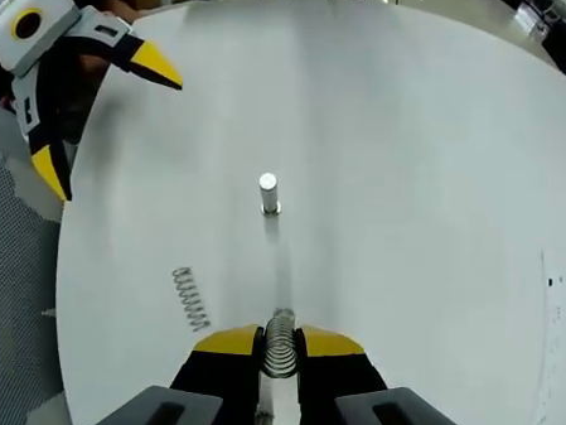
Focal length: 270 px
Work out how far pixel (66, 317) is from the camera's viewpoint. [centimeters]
Estimated at 19.1 centimeters.
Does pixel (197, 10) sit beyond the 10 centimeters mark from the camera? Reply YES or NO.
YES.
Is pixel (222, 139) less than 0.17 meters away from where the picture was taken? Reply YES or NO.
NO.
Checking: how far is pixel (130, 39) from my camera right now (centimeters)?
14.8 centimeters.
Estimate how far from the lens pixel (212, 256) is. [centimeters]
21.5 centimeters or so.
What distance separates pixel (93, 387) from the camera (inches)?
Roughly 6.7 inches from the viewpoint.
